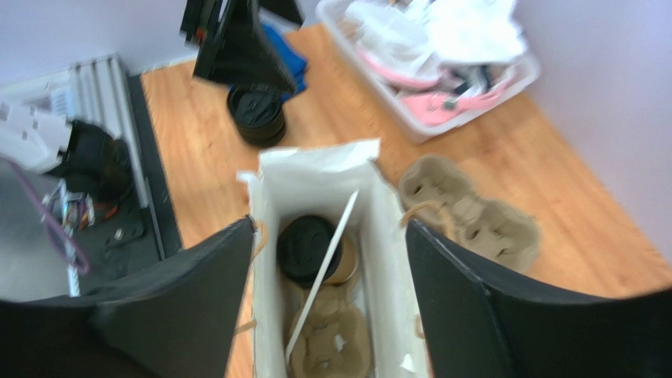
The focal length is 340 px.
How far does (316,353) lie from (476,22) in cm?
58.6

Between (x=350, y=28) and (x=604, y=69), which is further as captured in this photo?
(x=350, y=28)

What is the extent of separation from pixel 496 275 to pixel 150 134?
66.7 centimetres

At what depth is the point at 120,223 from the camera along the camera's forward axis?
0.536 meters

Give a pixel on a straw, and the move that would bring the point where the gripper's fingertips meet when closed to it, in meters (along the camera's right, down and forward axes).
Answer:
[321, 276], offset (-0.011, 0.079, 0.219)

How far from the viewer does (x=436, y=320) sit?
0.112 meters

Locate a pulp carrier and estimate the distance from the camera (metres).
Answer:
(332, 347), 0.467 metres

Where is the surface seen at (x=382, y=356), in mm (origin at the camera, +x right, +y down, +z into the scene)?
(62, 203, 405)

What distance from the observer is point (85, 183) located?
0.464m

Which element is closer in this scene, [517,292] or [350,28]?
[517,292]

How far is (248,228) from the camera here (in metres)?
0.141

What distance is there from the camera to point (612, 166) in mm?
569

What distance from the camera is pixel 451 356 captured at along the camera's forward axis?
98 millimetres

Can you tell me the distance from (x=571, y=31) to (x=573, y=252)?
36.0cm

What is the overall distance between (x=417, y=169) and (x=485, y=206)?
0.367 ft

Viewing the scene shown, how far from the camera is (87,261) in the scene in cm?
50.9

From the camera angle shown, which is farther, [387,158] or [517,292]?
[387,158]

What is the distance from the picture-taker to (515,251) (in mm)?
477

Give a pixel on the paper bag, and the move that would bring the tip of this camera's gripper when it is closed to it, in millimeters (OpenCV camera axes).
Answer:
[315,169], offset (-15, -35, 179)

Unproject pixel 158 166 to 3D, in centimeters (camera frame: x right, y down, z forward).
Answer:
(-30.6, -3.8, 59.4)
